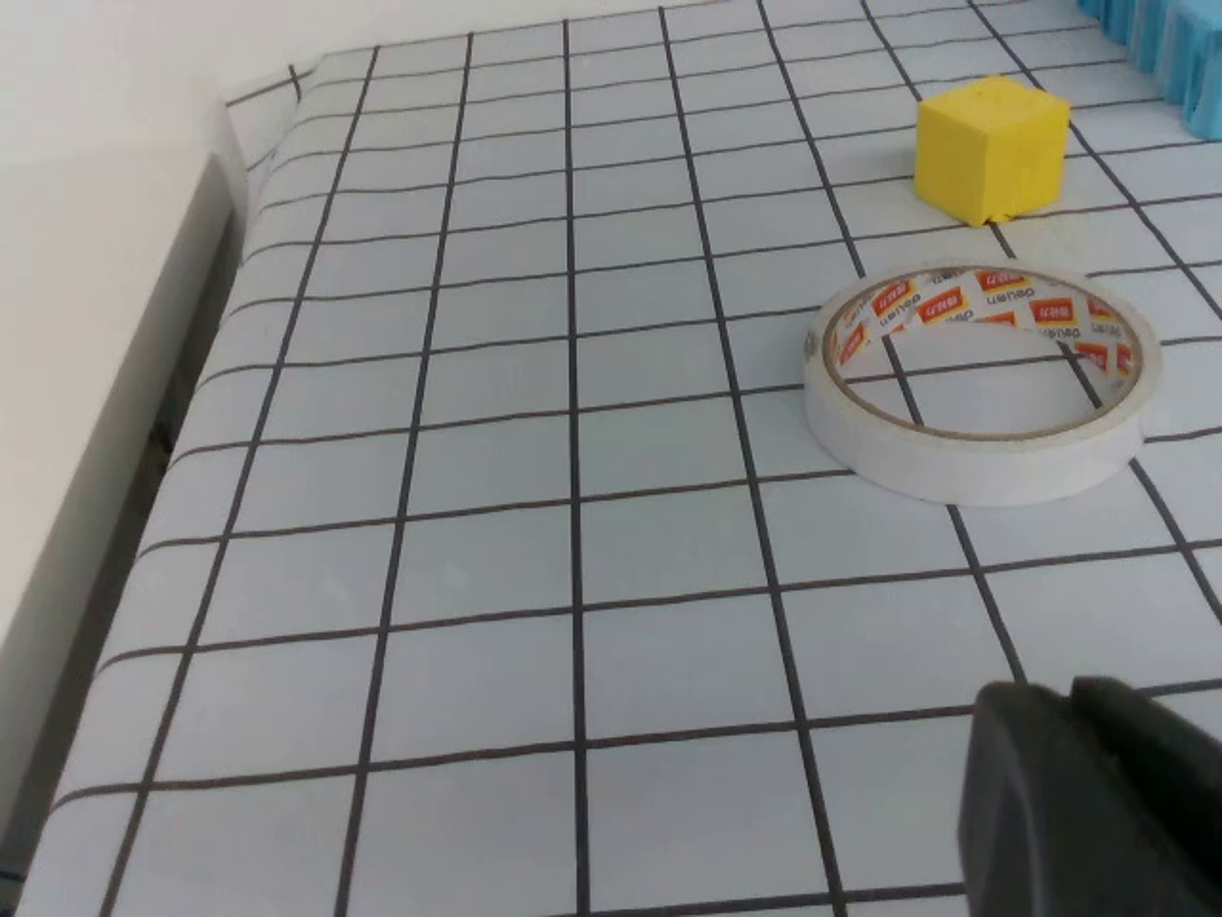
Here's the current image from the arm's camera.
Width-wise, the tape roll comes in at ninety-three millimetres.
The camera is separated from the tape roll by three hundred twelve millimetres.
